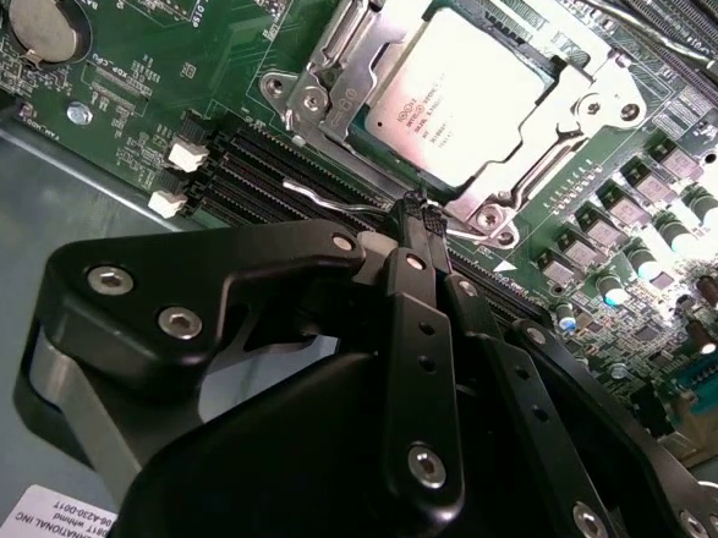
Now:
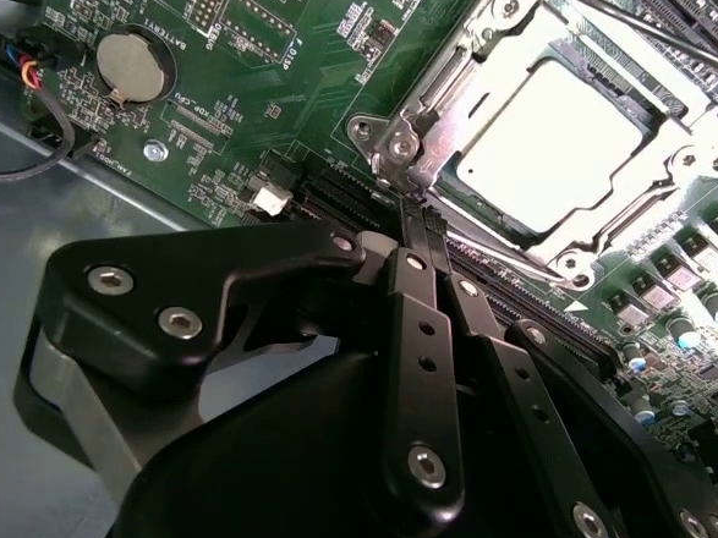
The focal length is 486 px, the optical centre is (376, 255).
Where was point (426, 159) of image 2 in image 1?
[335, 113]
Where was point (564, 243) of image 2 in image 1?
[481, 198]
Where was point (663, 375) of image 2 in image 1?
[599, 337]
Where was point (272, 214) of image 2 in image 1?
[187, 171]
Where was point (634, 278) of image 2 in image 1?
[559, 235]
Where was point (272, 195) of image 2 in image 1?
[185, 150]
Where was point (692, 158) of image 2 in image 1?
[597, 106]
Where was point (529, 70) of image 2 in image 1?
[424, 18]
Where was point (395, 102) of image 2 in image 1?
[305, 57]
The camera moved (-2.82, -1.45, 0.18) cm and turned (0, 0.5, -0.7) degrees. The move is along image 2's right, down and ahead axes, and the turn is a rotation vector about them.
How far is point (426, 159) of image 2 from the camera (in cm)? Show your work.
In image 1: (335, 113)
Lens distortion: small
With the camera's turn undone = (335, 113) rotated by (0, -0.5, 0.7) degrees = (332, 112)
Disparity in x = 332 - 426 = -94 px
Pixels from centre = 332 - 376 = -44 px
Depth = (focal length * move right - pixels from centre * move ahead) / disparity = (486 * (-2.82) - (-44) * 0.18) / (-94) = (-1370.52 - (-7.92)) / (-94) = -1362.6 / (-94) = 14.5 cm
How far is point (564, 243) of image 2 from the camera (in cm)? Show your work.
In image 1: (481, 198)
Lens distortion: small
With the camera's turn undone = (481, 198) rotated by (0, -0.5, 0.7) degrees = (477, 199)
Disparity in x = 477 - 564 = -87 px
Pixels from centre = 477 - 376 = 101 px
Depth = (focal length * move right - pixels from centre * move ahead) / disparity = (486 * (-2.82) - 101 * 0.18) / (-87) = (-1370.52 - 18.18) / (-87) = -1388.7 / (-87) = 16.0 cm
